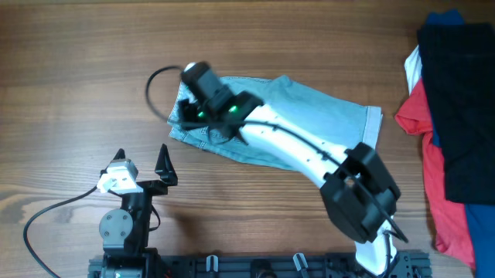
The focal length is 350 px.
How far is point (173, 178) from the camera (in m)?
0.720
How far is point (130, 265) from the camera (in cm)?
63.2
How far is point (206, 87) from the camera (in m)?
0.611
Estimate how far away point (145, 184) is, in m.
0.682
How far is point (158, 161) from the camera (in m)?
0.704
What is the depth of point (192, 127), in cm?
73.4
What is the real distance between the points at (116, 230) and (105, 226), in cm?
2.0
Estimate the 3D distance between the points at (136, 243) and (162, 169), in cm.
14.3
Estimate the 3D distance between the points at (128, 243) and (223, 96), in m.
0.301
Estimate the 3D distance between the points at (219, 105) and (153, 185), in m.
0.205
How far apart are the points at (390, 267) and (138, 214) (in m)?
0.491
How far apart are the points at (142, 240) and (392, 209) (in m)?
0.441
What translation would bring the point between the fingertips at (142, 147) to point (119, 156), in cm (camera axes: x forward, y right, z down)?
-0.5, -4.8, 1.8
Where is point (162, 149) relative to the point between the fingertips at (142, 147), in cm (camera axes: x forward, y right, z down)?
-2.6, 4.8, 0.3
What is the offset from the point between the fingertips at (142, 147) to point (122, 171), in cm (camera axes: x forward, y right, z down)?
0.4, -4.5, 5.0
